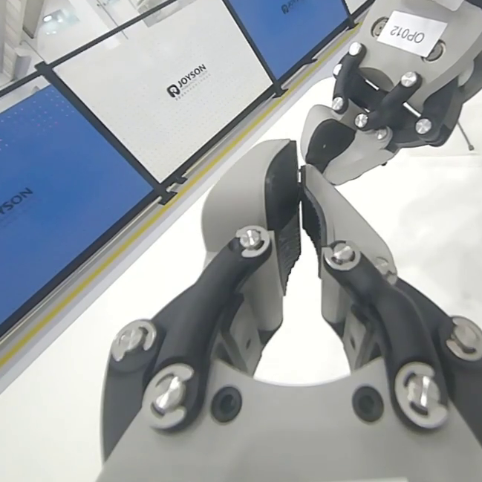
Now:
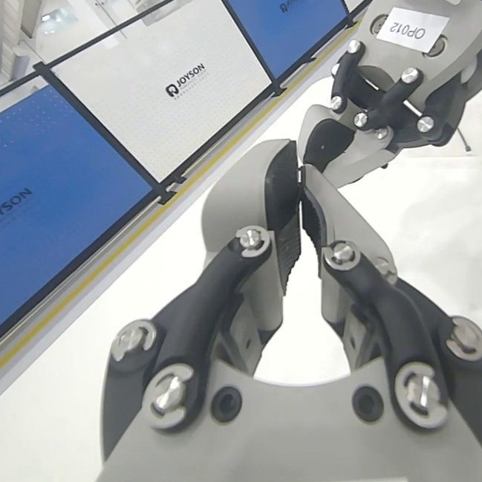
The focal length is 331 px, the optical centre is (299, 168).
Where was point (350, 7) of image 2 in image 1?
[352, 9]
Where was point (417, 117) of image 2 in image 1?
[416, 119]
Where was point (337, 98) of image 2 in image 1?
[338, 99]
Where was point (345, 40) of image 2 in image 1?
[346, 41]
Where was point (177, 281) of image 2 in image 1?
[178, 281]
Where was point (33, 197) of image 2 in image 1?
[33, 197]
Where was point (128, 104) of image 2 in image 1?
[129, 104]
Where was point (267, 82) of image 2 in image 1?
[268, 82]
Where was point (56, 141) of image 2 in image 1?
[57, 141]
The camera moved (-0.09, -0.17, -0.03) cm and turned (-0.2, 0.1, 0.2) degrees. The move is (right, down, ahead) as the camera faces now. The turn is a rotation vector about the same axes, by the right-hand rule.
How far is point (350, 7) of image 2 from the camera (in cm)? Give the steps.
In image 1: (352, 9)
Lens distortion: small
Corrected for the turn = (352, 9) rotated by (0.2, -0.1, -0.2) degrees = (351, 7)
Disparity in x = 351 - 350 = 1 px, too small to triangulate
Depth by eye: about 348.7 cm
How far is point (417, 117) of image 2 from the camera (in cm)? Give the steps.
In image 1: (416, 119)
Lens distortion: small
Corrected for the turn = (416, 119) rotated by (0.2, -0.1, -0.2) degrees = (415, 117)
Disparity in x = 415 - 417 = -2 px, too small to triangulate
Depth by eye: about 17.3 cm
